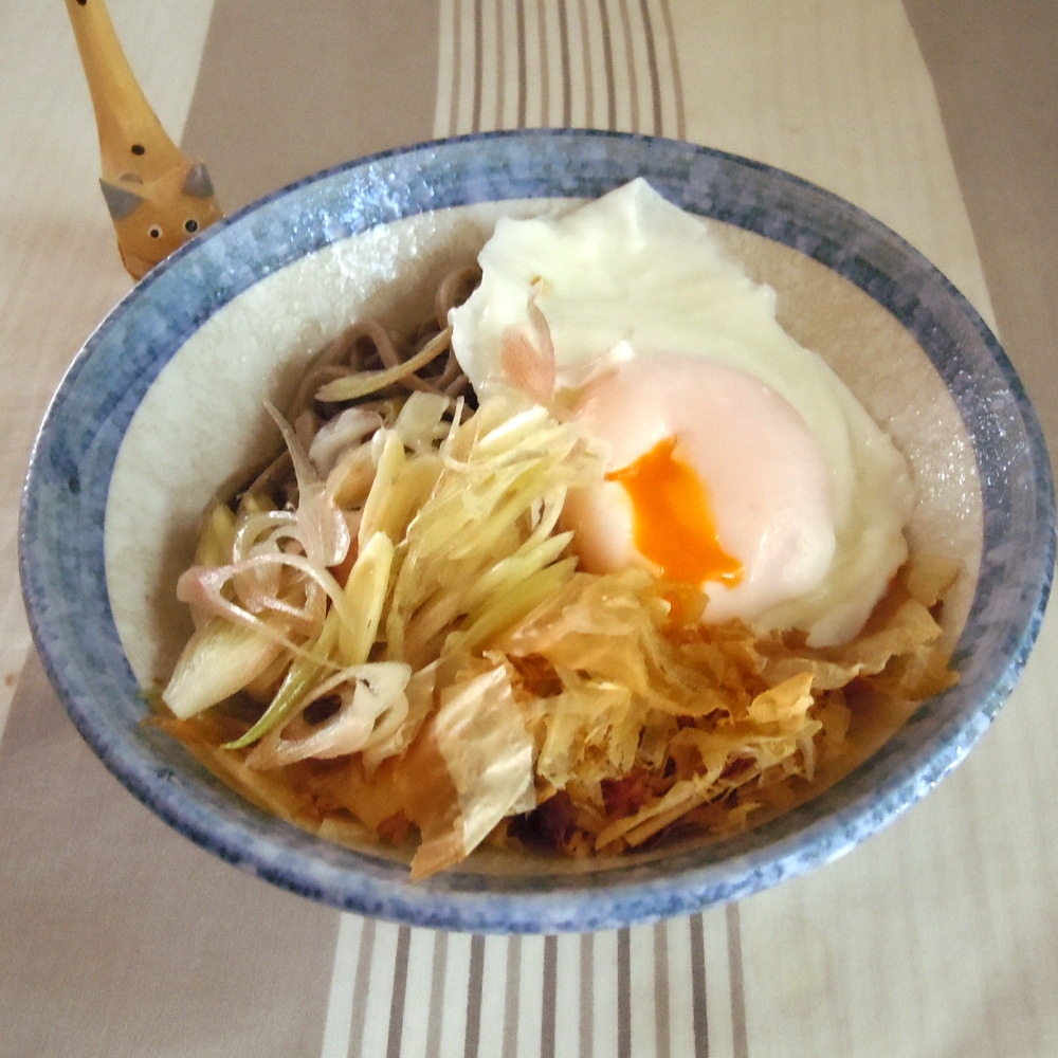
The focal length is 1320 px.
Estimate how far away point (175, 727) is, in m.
0.19
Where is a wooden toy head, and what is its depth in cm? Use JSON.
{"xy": [159, 213], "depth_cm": 24.0}
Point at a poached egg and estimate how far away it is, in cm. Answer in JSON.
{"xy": [692, 414], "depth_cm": 22.5}
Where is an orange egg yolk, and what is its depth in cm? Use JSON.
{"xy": [675, 518], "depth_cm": 21.9}
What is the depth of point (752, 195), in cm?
23.8
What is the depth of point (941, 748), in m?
0.18
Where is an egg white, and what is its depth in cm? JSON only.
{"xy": [698, 316], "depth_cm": 24.0}
